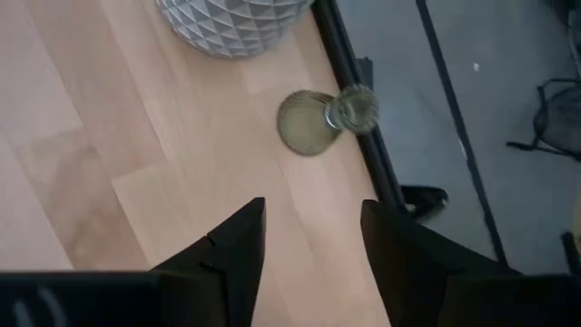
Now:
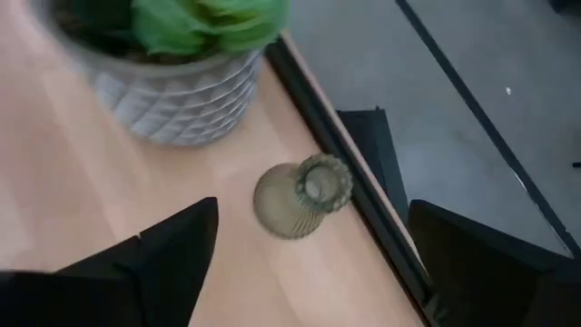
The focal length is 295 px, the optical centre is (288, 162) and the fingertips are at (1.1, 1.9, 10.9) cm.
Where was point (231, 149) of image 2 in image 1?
[262, 68]
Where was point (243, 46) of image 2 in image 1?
out of view
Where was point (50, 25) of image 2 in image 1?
out of view
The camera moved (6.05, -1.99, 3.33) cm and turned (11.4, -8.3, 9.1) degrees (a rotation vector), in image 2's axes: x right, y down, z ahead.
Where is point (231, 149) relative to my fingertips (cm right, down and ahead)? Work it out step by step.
Match in image 1: (262, 68)
Lens distortion: small
With the camera's turn undone = (262, 68) rotated by (-11.4, 8.3, -9.1) degrees = (296, 131)
Shift in x = 296 - 231 = 65 px
Pixels from centre = 296 - 288 = 8 px
Depth = (focal length · move right - pixels from centre · move ahead) / shift = (295 · 6.05 - 8 · 3.33) / 65 = (1784.75 - 26.64) / 65 = 1758.11 / 65 = 27.0 cm
Right of the camera = (x - centre x) · depth / focal length = (231 - 288) · 27.0 / 295 = -5.2 cm
Down from the camera = (y - centre y) · depth / focal length = (149 - 162) · 27.0 / 295 = -1.2 cm
From the fingertips = (right, down, depth) - fingertips = (-5.2, -1.2, 27.0) - (1.1, 1.9, 10.9) = (-6.3, -3.1, 16.1) cm
Between the fingers? no
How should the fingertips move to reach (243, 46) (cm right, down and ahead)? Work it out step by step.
Match in image 1: out of view, so can't triangulate
Estimated depth ≈ 15.0 cm
Right of the camera = (x - centre x) · depth / focal length = (243 - 288) · 15.0 / 295 = -2.3 cm
Down from the camera = (y - centre y) · depth / focal length = (46 - 162) · 15.0 / 295 = -5.9 cm
From the fingertips = (right, down, depth) - fingertips = (-2.3, -5.9, 15.0) - (1.1, 1.9, 10.9) = (-3.4, -7.8, 4.1) cm
Between the fingers? no
